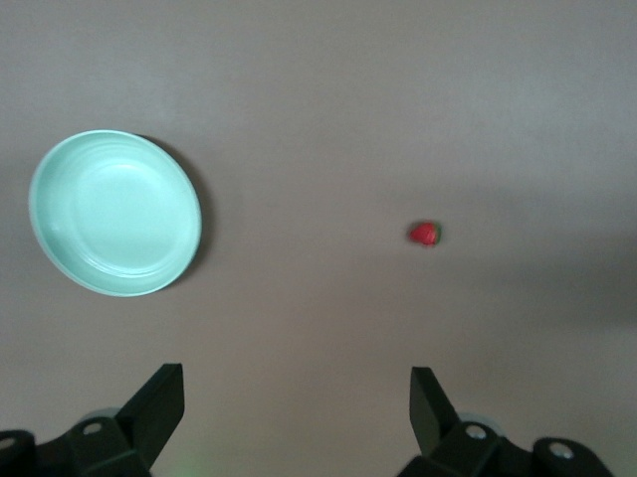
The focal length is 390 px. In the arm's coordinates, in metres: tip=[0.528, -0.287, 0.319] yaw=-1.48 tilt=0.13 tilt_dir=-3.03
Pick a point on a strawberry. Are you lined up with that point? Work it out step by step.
Strawberry: pixel (425, 233)
Spot straight below the gripper: (312, 236)
Error right in the picture: about 0.134 m
Error up in the picture: about 0.006 m
Picture right, in the arm's axes = (cos(yaw), sin(yaw)) = (cos(-1.48), sin(-1.48)) = (0.091, -0.996)
Picture up, in the arm's axes = (-sin(yaw), cos(yaw)) = (0.996, 0.091)
Move = error right * picture right + error up * picture up = 0.134 * (0.091, -0.996) + 0.006 * (0.996, 0.091) = (0.018, -0.133) m
New position = tip + move = (0.528, -0.287) + (0.018, -0.133) = (0.546, -0.420) m
Distance to move = sqrt(0.018^2 + (-0.133)^2) = 0.134 m
Lined up (within 0.02 m)? 0.134 >= 0.02, so no
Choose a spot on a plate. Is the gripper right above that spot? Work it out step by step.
Plate: pixel (113, 214)
Spot straight below the gripper: (312, 236)
Error right in the picture: about -0.241 m
Error up in the picture: about 0.035 m
Picture right, in the arm's axes = (cos(yaw), sin(yaw)) = (cos(-1.48), sin(-1.48)) = (0.091, -0.996)
Picture up, in the arm's axes = (-sin(yaw), cos(yaw)) = (0.996, 0.091)
Move = error right * picture right + error up * picture up = -0.241 * (0.091, -0.996) + 0.035 * (0.996, 0.091) = (0.013, 0.243) m
New position = tip + move = (0.528, -0.287) + (0.013, 0.243) = (0.541, -0.044) m
Distance to move = sqrt(0.013^2 + 0.243^2) = 0.243 m
Lined up (within 0.02 m)? 0.243 >= 0.02, so no
